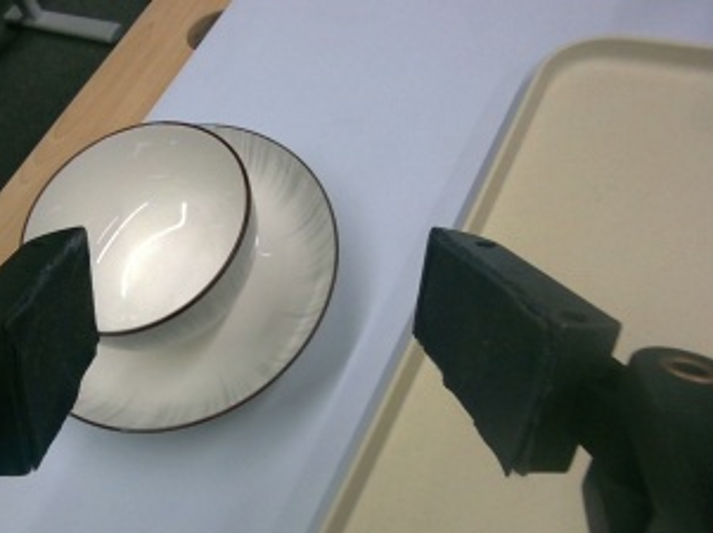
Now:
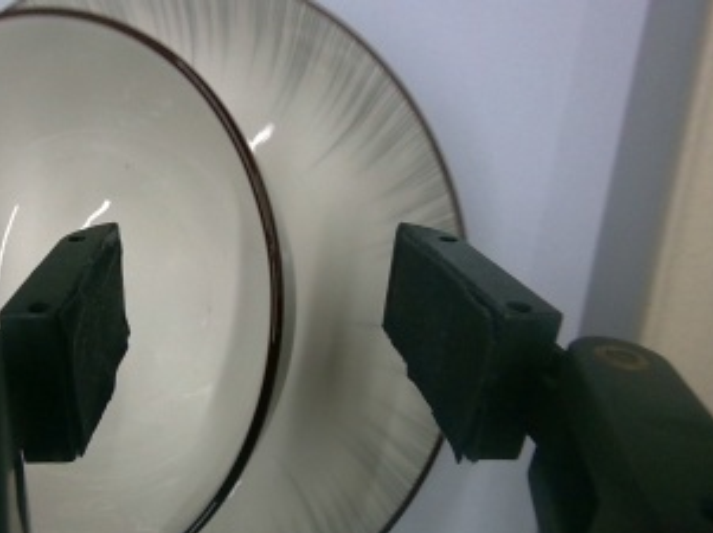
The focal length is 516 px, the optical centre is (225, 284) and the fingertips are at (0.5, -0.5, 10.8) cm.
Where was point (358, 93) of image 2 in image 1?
[313, 204]
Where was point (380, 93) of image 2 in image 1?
[320, 205]
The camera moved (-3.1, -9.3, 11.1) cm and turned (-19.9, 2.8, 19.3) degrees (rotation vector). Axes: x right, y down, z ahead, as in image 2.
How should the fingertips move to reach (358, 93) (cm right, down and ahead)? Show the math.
Same point in image 1: (313, 204)
Lens distortion: small
With the camera's turn undone = (313, 204) rotated by (19.9, -2.8, -19.3) degrees = (229, -19)
Disparity in x = 229 − 358 = -129 px
Pixels from centre = 229 − 225 = 4 px
Depth = (focal length × move right − pixels from centre × move ahead) ÷ disparity = (516 × (-3.1) − 4 × 11.1) ÷ (-129) = (-1599.6 − 44.4) ÷ (-129) = -1644 ÷ (-129) = 12.7 cm
Right of the camera = (x − centre x) × depth ÷ focal length = (358 − 225) × 12.7 ÷ 516 = 3.3 cm
Down from the camera = (y − centre y) × depth ÷ focal length = (93 − 284) × 12.7 ÷ 516 = -4.7 cm
Offset = (right, down, depth) − fingertips = (3.3, -4.7, 12.7) − (0.5, -0.5, 10.8) = (2.8, -4.2, 1.9) cm
Is that point where the fingertips would close? no
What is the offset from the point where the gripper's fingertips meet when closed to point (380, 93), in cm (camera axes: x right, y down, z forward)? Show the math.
Same point in image 1: (320, 205)
Lens distortion: small
With the camera's turn undone = (320, 205) rotated by (19.9, -2.8, -19.3) degrees = (237, -20)
Disparity in x = 237 − 380 = -143 px
Pixels from centre = 237 − 225 = 12 px
Depth = (focal length × move right − pixels from centre × move ahead) ÷ disparity = (516 × (-3.1) − 12 × 11.1) ÷ (-143) = (-1599.6 − 133.2) ÷ (-143) = -1732.8 ÷ (-143) = 12.1 cm
Right of the camera = (x − centre x) × depth ÷ focal length = (380 − 225) × 12.1 ÷ 516 = 3.6 cm
Down from the camera = (y − centre y) × depth ÷ focal length = (93 − 284) × 12.1 ÷ 516 = -4.5 cm
Offset = (right, down, depth) − fingertips = (3.6, -4.5, 12.1) − (0.5, -0.5, 10.8) = (3.1, -4.0, 1.3) cm
Is that point where the fingertips would close? no
